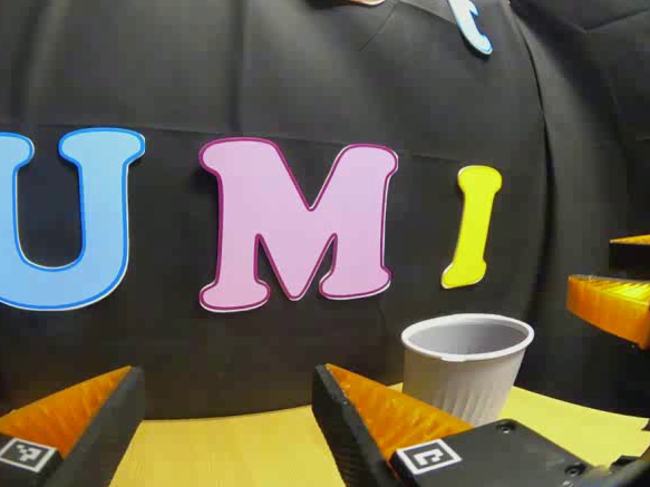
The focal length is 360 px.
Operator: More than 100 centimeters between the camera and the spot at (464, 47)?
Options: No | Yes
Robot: No
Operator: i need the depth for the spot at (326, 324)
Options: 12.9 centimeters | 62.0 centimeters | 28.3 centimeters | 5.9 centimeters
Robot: 62.0 centimeters
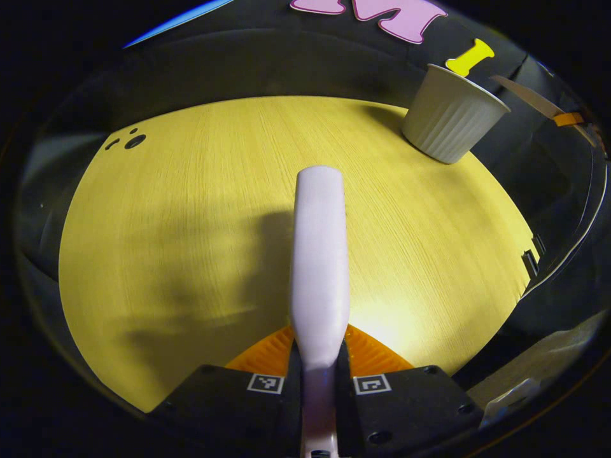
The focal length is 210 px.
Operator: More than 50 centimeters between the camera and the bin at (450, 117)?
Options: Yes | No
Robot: No
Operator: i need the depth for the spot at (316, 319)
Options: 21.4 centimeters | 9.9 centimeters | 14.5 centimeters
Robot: 9.9 centimeters
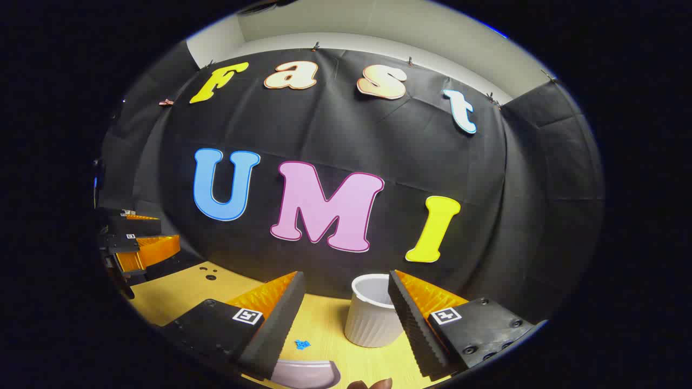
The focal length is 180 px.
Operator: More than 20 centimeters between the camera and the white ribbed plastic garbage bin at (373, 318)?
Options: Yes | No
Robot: Yes
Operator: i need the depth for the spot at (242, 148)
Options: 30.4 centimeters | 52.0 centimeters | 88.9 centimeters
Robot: 52.0 centimeters
